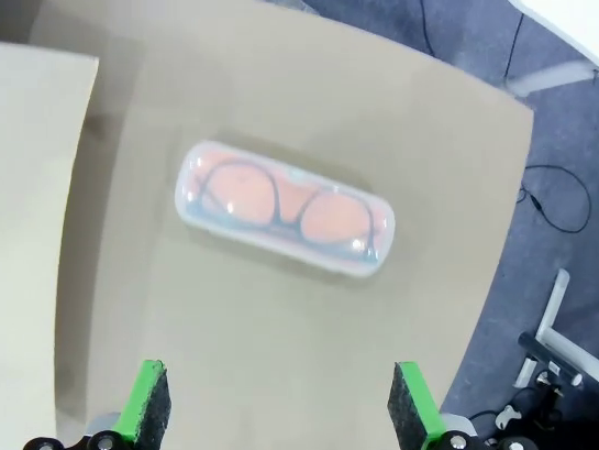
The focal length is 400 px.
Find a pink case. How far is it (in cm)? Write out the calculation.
Pixel: (285, 225)
Edges: (178, 175), (391, 244)
Apparent size = √((391 − 178)² + (244 − 175)²) = 224 px
Actual size ≈ 17.2 cm
Depth = focal length × actual size / apparent size = 400 × 17.2 / 224 = 30.7 cm
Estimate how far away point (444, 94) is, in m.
0.287
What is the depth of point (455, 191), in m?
0.308
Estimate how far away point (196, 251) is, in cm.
30.8
